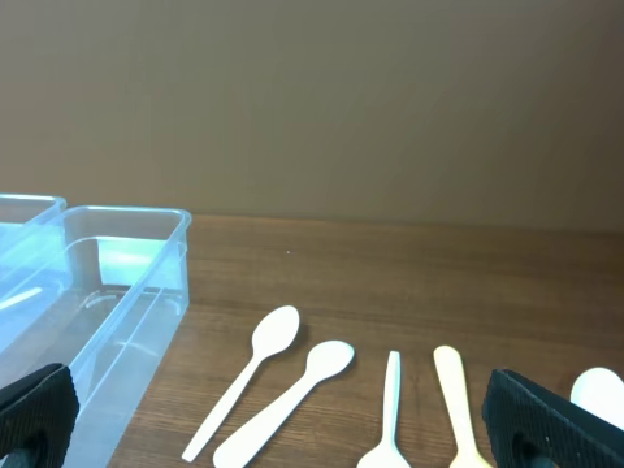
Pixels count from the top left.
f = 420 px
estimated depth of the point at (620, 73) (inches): 20.9
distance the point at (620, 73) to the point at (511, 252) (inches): 9.7
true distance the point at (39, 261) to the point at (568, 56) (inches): 25.4
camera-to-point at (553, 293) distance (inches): 18.9
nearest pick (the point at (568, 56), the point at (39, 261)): point at (39, 261)
